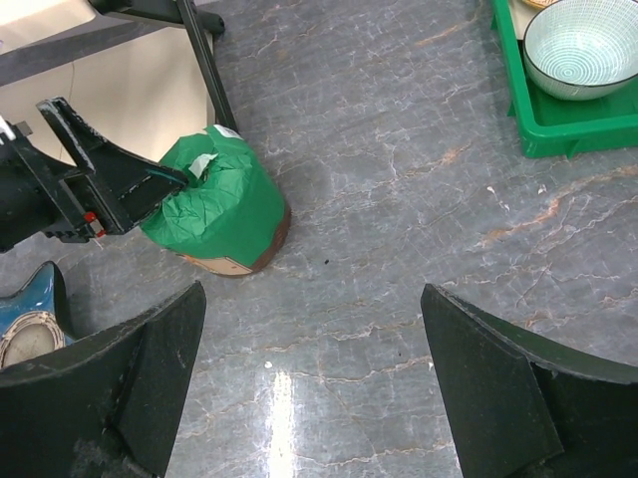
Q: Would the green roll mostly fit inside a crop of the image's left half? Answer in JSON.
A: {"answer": "yes"}
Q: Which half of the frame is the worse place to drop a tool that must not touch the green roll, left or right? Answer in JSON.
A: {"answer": "left"}
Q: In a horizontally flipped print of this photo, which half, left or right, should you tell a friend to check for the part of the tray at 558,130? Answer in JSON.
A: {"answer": "left"}
